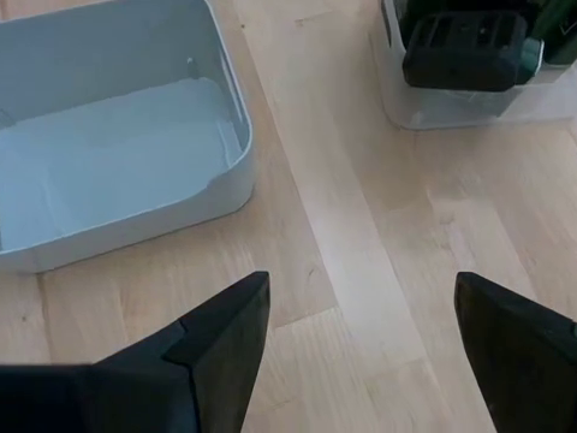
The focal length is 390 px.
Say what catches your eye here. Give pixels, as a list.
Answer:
- empty white tub (227, 168)

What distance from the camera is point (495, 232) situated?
0.921 ft

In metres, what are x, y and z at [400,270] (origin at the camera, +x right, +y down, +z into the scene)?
(0.082, 0.039, 0.275)

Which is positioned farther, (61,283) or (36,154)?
(36,154)

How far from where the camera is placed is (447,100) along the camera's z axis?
285 mm

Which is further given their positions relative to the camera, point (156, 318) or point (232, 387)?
point (156, 318)

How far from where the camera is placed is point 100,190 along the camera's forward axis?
30.1 centimetres

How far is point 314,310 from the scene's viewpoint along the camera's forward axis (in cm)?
26.8

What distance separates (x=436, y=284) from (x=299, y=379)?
11.6 centimetres

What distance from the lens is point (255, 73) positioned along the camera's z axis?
1.090 feet

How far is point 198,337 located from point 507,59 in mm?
183

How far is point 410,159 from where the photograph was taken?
0.302m

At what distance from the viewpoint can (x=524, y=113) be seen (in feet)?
1.018

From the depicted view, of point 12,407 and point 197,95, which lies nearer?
point 12,407

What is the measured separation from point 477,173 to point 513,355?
0.840 feet

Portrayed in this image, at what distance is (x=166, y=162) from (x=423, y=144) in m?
0.203

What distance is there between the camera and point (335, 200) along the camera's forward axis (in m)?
0.293

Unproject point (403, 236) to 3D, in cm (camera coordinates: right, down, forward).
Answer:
(8.6, 1.5, 28.2)
